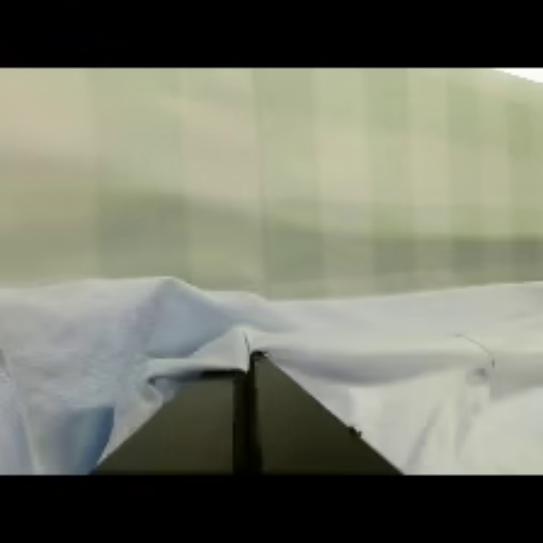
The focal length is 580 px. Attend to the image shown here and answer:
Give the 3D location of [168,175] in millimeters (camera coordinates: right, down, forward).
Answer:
(-34, -42, 234)

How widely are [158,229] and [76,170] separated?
0.126 ft

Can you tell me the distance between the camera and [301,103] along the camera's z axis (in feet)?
0.927

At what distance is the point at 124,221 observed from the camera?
22.1cm

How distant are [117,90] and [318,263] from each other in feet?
0.405

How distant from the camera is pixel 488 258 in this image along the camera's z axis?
1.272ft

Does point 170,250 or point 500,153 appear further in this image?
point 500,153

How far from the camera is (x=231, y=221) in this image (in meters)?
0.253

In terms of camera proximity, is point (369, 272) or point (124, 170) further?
point (369, 272)

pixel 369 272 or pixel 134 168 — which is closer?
pixel 134 168

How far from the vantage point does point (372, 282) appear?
311 mm

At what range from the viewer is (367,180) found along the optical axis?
12.26 inches

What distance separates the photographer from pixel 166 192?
0.765 ft

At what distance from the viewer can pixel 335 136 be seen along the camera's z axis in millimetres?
297

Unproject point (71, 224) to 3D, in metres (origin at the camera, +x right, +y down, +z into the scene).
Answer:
(-0.065, -0.020, 0.208)

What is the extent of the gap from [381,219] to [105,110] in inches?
6.45

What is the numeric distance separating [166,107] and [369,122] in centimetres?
12.7

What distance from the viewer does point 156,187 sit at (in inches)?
9.07

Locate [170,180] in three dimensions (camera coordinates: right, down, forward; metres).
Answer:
(-0.033, -0.040, 0.235)

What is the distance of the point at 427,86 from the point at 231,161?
0.161 m

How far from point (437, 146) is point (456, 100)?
0.039 m
